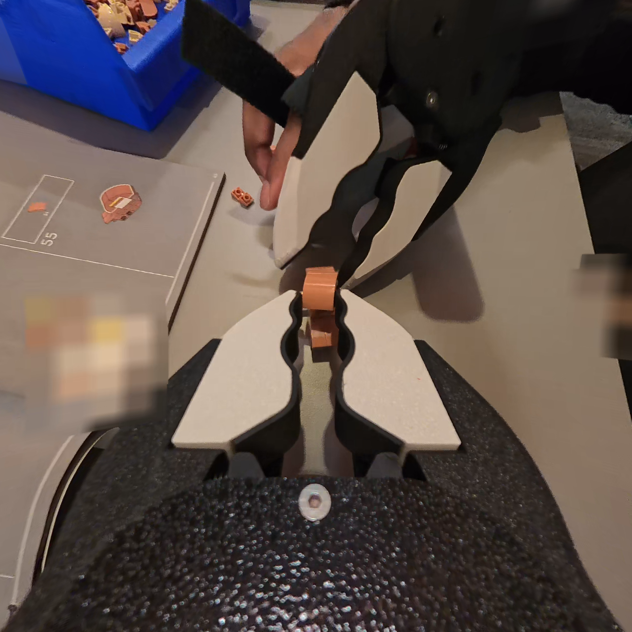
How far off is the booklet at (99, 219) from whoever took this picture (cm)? The camera is 19.1 centimetres from the booklet at (99, 219).
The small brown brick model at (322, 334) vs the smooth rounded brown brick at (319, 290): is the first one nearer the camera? no
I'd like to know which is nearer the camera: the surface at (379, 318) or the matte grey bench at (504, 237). The surface at (379, 318) is nearer.
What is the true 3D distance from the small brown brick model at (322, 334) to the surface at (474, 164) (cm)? ~12.5 centimetres
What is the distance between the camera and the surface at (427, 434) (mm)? 64 millimetres from the camera.
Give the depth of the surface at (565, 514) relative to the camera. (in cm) Around 15.1 centimetres.
